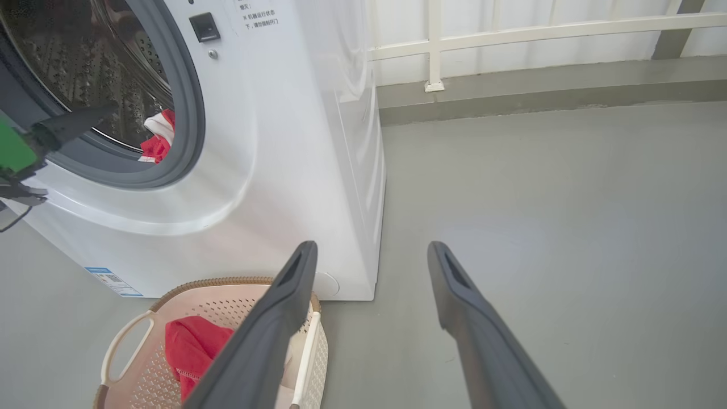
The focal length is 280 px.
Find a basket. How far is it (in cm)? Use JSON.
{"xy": [226, 283], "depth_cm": 41.1}
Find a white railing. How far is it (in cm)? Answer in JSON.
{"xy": [435, 45], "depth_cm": 83.2}
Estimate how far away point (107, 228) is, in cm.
40.3
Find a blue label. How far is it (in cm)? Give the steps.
Position in the image: (111, 282)
Opposite edges: (93, 267), (134, 297)
Apparent span = √((134 − 93)² + (297 − 267)²) = 51 px
Real span ≈ 9.9 cm
Distance from the camera = focal length × real span ÷ apparent span = 280 × 9.9 ÷ 51 = 54.4 cm
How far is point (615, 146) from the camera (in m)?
0.70
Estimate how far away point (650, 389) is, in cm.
32.4
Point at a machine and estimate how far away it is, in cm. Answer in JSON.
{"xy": [295, 141], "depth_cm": 27.1}
